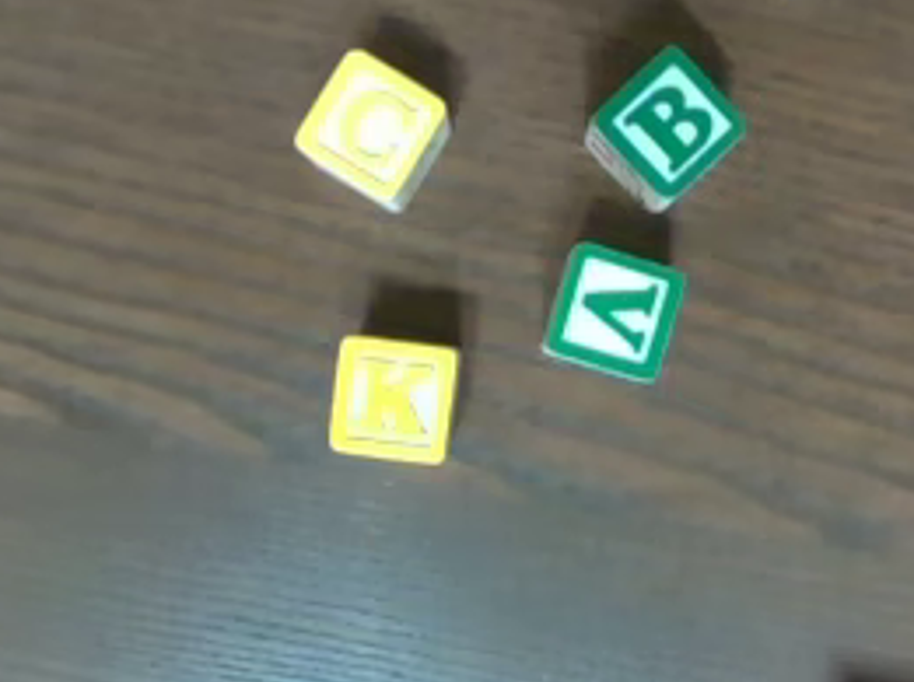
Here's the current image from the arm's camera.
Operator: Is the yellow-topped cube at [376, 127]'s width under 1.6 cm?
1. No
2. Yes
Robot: 1
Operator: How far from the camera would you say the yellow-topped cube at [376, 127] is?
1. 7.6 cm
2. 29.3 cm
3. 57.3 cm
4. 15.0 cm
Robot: 2
